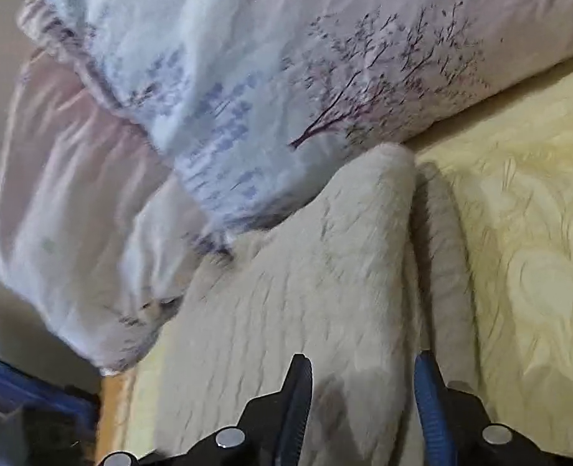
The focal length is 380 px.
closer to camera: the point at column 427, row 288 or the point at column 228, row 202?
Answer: the point at column 427, row 288
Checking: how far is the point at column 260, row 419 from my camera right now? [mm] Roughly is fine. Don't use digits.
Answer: eighty-eight millimetres
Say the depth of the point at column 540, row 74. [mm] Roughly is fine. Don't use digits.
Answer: one hundred eighty millimetres
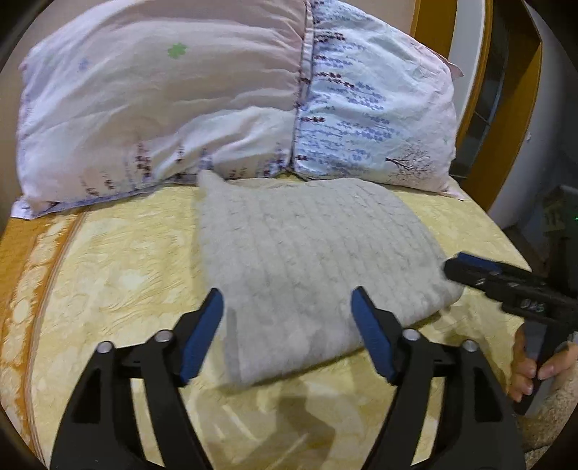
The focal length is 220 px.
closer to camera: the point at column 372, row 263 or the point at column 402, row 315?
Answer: the point at column 402, row 315
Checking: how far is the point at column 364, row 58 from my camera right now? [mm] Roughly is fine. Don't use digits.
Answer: two hundred seventy millimetres
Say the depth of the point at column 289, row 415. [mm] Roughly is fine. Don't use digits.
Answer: one hundred twenty-one millimetres
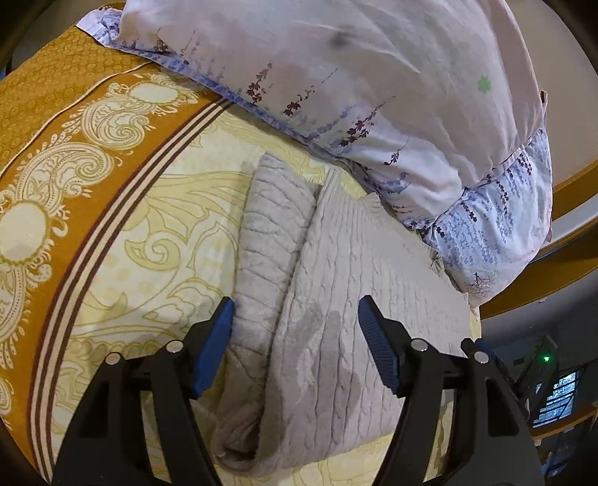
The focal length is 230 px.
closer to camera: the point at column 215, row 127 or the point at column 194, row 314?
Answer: the point at column 194, row 314
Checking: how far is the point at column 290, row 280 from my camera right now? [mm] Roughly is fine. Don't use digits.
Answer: one hundred thirty-three millimetres
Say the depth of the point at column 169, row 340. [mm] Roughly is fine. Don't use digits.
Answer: ninety-three millimetres
